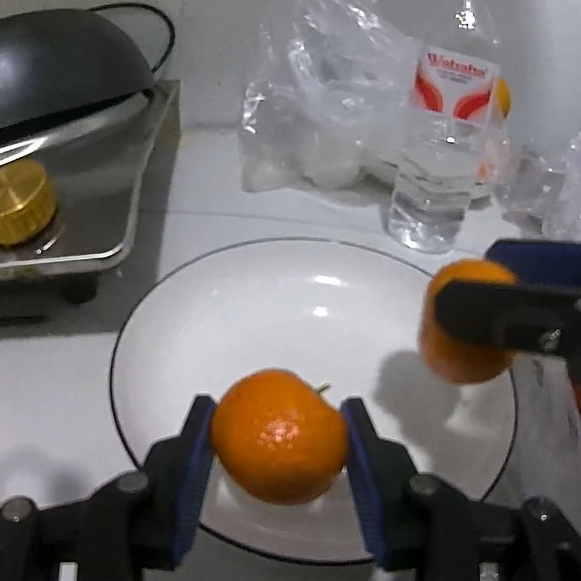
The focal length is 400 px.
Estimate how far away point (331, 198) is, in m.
0.35
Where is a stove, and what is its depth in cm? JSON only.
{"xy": [89, 150], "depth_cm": 21.6}
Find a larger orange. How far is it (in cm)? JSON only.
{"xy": [276, 436], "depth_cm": 9.2}
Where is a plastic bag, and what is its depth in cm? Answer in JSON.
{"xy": [330, 74], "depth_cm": 27.5}
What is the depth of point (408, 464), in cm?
8.4
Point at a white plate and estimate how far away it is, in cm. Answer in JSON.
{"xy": [327, 310], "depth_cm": 22.0}
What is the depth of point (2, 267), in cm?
14.8
